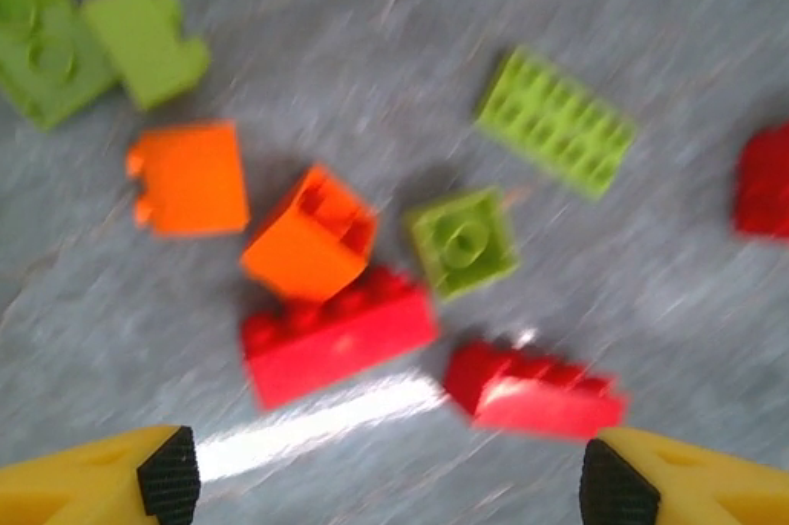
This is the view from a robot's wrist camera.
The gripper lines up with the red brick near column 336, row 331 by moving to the left.
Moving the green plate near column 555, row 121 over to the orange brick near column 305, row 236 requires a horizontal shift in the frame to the left.
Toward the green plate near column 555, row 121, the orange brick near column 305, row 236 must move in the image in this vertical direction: up.
